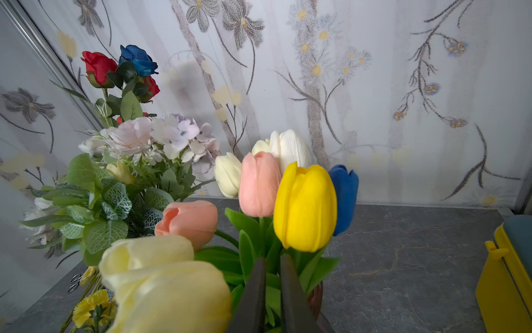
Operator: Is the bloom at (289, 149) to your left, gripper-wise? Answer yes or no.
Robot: No
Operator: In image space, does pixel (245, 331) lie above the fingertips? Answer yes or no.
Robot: No
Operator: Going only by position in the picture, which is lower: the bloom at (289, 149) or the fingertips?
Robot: The fingertips
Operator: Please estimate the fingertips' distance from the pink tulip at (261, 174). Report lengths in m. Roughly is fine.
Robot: 0.06 m
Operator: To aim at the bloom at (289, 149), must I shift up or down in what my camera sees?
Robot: Up
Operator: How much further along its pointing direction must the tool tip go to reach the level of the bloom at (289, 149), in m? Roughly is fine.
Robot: 0.07 m
